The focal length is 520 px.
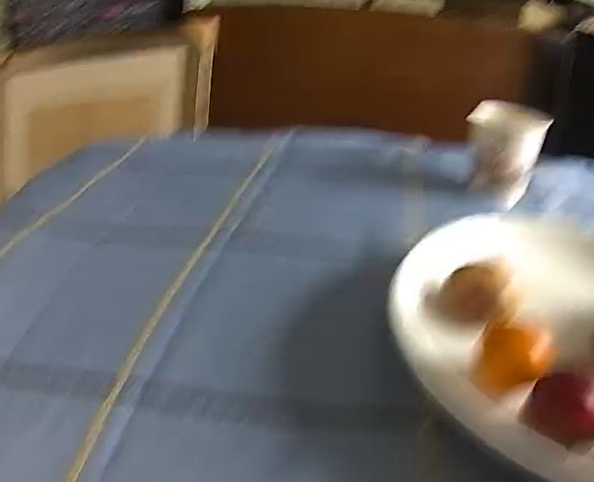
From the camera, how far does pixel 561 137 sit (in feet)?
3.806

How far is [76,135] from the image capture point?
1289 millimetres

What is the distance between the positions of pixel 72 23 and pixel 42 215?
1186mm

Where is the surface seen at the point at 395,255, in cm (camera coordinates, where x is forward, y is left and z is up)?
(38.0, -7.2, -1.0)

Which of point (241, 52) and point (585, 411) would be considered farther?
point (241, 52)

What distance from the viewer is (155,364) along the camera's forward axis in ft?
0.895

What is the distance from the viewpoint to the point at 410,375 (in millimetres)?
263

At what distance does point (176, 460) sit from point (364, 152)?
0.453 metres

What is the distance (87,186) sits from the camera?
0.501m

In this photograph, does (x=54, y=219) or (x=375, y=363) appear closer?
(x=375, y=363)

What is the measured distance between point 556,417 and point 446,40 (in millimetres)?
1187

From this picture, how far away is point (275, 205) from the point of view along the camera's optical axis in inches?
17.91

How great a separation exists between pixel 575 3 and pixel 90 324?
1429 mm

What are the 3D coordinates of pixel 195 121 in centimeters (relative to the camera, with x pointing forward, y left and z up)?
(127.7, 25.9, 30.4)

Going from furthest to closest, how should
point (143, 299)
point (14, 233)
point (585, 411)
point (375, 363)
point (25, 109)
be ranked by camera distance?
point (25, 109) → point (14, 233) → point (143, 299) → point (375, 363) → point (585, 411)

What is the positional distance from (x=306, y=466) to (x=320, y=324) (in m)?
0.103

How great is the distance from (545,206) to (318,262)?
265 mm

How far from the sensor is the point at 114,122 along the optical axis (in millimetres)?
1277

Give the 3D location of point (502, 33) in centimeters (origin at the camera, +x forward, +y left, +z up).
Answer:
(116.5, -47.4, 54.3)

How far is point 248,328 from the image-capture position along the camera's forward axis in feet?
0.988

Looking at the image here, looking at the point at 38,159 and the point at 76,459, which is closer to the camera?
the point at 76,459

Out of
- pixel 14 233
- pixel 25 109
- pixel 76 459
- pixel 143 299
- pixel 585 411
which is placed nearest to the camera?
pixel 585 411

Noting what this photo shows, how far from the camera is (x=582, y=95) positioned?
1110 mm
